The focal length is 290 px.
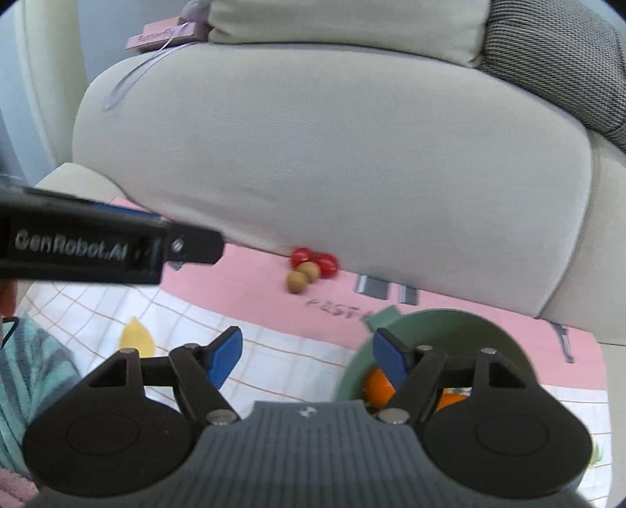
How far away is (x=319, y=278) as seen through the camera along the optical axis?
1.240 feet

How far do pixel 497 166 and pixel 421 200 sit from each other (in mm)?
105

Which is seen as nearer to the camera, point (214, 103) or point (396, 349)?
point (396, 349)

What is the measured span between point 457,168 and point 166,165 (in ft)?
1.341

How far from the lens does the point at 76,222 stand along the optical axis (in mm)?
72

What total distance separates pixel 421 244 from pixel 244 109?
282 mm

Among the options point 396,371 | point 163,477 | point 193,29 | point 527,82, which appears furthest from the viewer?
point 193,29

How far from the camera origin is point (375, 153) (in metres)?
0.315

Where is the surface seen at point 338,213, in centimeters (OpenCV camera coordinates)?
(3.2, -6.3, 35.8)

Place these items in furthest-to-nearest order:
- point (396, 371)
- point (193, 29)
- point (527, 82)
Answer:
point (193, 29) → point (527, 82) → point (396, 371)

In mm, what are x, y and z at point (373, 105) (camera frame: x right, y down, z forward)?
(70, -181, 296)

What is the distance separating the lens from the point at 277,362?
290 millimetres

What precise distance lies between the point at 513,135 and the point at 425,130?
0.114 meters

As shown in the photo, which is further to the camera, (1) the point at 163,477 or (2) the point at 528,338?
(2) the point at 528,338

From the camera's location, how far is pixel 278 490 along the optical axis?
3.7cm

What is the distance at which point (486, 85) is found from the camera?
264mm

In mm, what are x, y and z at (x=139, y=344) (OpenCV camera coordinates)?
(-194, 90, 280)

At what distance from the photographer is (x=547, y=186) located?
267 millimetres

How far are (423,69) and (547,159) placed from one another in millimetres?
188

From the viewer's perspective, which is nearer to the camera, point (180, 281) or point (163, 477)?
point (163, 477)

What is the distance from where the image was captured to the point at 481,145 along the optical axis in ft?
0.911

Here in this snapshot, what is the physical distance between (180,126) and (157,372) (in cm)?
39.8

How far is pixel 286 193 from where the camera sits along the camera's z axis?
14.36 inches
